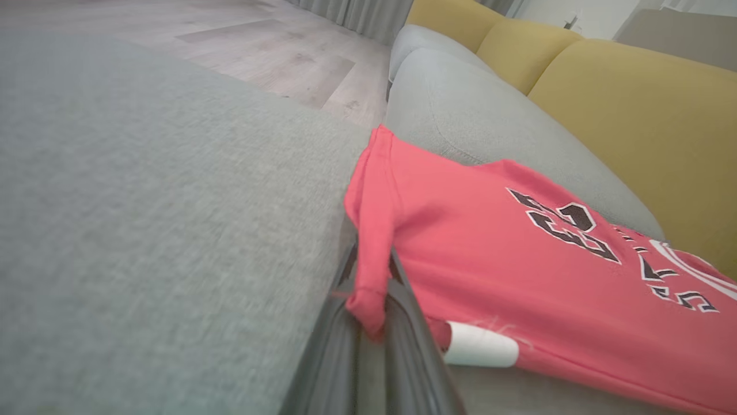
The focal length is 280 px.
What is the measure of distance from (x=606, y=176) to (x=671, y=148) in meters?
0.225

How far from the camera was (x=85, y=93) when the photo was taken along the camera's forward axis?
0.505ft

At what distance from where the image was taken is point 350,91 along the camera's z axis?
1492mm

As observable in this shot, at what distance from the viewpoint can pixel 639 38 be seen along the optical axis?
1.174 metres

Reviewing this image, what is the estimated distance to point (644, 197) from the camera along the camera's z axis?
655mm

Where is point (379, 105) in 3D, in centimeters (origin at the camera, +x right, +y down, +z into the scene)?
(5.6, -60.8, 149.3)

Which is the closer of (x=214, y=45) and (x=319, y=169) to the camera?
(x=319, y=169)

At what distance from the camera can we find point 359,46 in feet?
7.983

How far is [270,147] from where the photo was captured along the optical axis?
17.4cm

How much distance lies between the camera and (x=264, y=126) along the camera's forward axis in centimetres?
19.2

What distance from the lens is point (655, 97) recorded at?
711mm

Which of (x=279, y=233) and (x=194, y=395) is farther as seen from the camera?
(x=279, y=233)

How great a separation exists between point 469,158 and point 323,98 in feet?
3.401

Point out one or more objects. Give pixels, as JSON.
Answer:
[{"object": "red cloth", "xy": [489, 242]}]

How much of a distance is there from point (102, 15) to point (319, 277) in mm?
1735

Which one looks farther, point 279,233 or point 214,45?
point 214,45

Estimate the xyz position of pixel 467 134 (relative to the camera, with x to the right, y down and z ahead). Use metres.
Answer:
(0.169, -0.146, 0.478)

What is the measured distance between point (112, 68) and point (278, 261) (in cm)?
20.3
